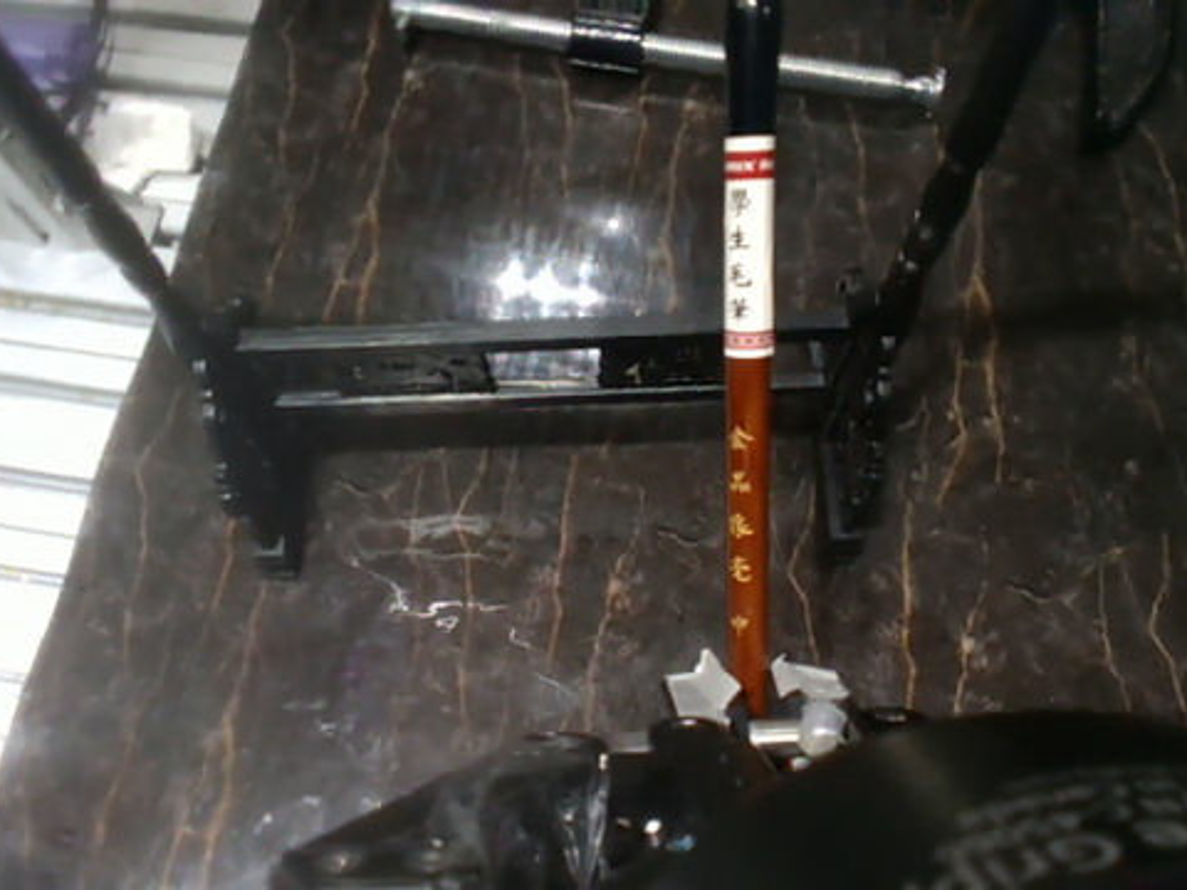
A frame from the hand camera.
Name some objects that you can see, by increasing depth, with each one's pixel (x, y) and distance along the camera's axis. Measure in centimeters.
1. metal rod: [518, 334], 38.9 cm
2. metal rod: [560, 396], 43.5 cm

